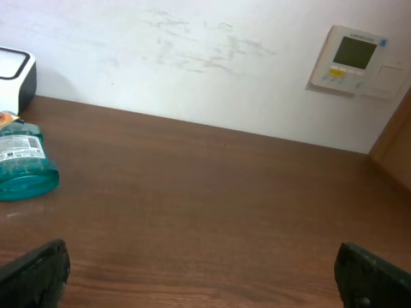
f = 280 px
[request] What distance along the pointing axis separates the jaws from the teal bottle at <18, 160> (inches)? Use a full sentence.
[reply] The remaining forward travel before the fingers are even with the teal bottle at <18, 160> is 8.6in.
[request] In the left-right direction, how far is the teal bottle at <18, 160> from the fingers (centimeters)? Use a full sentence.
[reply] Seen from the wrist camera, the teal bottle at <18, 160> is offset from the fingertips by 21.6cm left.
